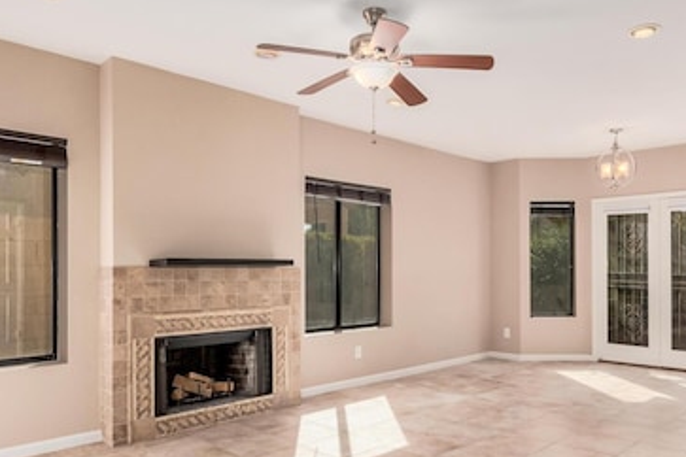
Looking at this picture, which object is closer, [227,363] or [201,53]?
[201,53]

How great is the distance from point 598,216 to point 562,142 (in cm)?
134

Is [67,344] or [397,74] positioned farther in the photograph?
[67,344]

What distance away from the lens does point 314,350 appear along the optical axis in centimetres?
557

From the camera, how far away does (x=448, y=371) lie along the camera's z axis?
22.0 ft

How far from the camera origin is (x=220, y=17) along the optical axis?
3.56 meters

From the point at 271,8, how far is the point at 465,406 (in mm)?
3502

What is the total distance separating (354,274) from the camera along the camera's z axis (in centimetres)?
620

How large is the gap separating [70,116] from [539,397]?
446 cm

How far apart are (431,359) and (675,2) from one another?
4605 mm

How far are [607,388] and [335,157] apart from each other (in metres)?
3.53

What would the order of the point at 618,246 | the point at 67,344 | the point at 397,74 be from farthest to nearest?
the point at 618,246 → the point at 67,344 → the point at 397,74

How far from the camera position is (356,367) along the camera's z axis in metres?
5.94

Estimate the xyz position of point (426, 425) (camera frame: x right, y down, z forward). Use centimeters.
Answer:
(64, 151, 441)

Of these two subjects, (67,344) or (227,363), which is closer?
(67,344)

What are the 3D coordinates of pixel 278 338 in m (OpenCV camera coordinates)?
(-0.54, 0.95, 5.01)

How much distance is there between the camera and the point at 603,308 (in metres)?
7.18

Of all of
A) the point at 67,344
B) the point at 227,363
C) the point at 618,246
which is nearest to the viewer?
the point at 67,344

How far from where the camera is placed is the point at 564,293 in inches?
291

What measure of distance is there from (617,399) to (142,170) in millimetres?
4452

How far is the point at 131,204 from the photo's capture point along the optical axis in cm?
424

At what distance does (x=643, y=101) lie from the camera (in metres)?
4.94

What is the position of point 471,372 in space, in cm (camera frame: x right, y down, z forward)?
(146, 165, 655)
